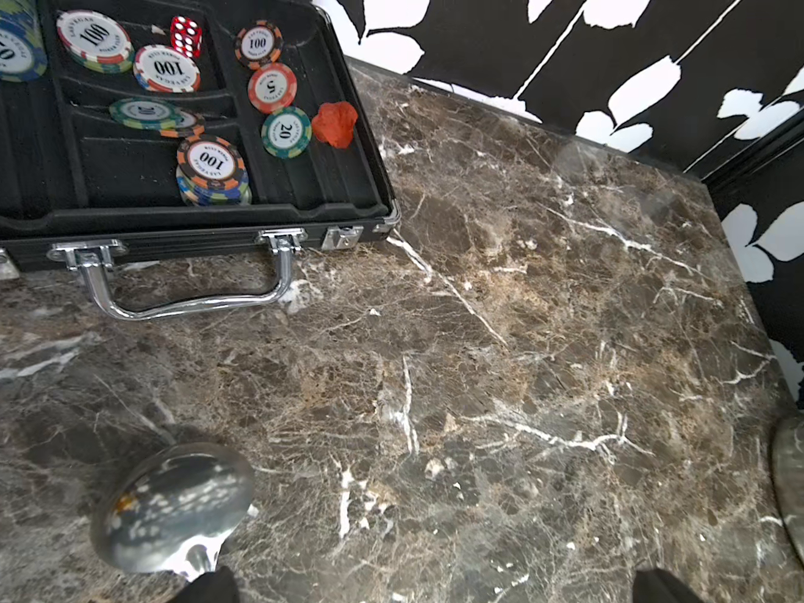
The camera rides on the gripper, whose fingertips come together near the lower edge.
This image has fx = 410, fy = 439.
- For the fingertips to meet the handle at pixel column 87, row 257, what sideways, vertical and forward/back shift is required?
1) left: 185 mm, then up: 32 mm, then forward: 156 mm
2) right: 185 mm, then up: 32 mm, then forward: 156 mm
3) right: 185 mm, then down: 32 mm, then forward: 156 mm
4) left: 185 mm, then down: 32 mm, then forward: 156 mm
- 1) left: 185 mm, then up: 32 mm, then forward: 156 mm
- Relative to my fingertips, how far to the side is the long slender silver metal spoon?
1) right: 126 mm
2) left: 126 mm
- 2) left: 126 mm
